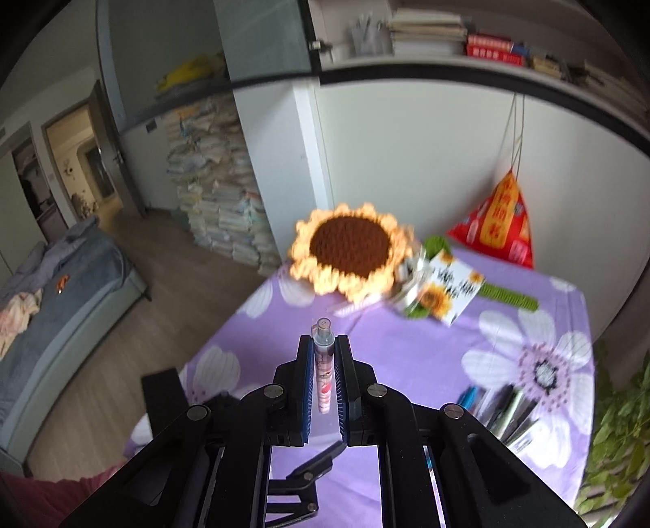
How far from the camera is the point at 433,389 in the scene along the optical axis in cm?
25.4

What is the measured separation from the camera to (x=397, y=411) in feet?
0.216

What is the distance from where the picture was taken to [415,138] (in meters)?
0.497

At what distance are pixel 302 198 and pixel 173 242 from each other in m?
1.568

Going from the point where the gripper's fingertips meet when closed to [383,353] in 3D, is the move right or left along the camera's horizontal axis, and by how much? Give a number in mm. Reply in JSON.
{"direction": "right", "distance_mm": 76}

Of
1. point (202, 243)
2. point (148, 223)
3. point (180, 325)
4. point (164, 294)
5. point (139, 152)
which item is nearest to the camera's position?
point (180, 325)

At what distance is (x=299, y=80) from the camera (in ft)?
1.608

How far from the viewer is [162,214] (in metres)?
2.348

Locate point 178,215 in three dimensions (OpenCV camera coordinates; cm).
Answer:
(-115.2, -49.8, 171.9)

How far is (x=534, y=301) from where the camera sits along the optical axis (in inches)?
11.17

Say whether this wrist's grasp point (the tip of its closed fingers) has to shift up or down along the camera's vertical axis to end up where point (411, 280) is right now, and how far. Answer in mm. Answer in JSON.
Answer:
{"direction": "up", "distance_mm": 33}

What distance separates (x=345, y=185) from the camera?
0.696 metres

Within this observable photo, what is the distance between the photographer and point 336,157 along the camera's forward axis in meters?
0.647

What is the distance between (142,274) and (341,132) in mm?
1712

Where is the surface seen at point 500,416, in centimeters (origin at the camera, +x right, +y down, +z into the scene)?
(20.0, 15.7, 19.7)

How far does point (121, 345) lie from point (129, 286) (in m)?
0.336

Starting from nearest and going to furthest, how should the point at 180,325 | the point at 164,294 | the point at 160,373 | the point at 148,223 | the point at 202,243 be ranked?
the point at 160,373 < the point at 180,325 < the point at 164,294 < the point at 202,243 < the point at 148,223

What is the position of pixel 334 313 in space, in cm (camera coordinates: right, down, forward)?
(1.6, 5.3, 36.6)

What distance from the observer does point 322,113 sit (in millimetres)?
569

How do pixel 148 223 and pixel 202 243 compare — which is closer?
pixel 202 243

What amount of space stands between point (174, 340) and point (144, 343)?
21.5 centimetres

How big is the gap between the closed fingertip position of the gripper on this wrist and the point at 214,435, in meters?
0.077

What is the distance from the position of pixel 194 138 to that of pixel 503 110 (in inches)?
47.12

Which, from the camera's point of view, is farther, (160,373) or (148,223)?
(148,223)

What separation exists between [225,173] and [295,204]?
18.64 inches

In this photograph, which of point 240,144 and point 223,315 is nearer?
point 240,144

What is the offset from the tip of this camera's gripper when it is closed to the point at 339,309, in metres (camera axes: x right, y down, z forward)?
(0.022, 0.009, 0.225)
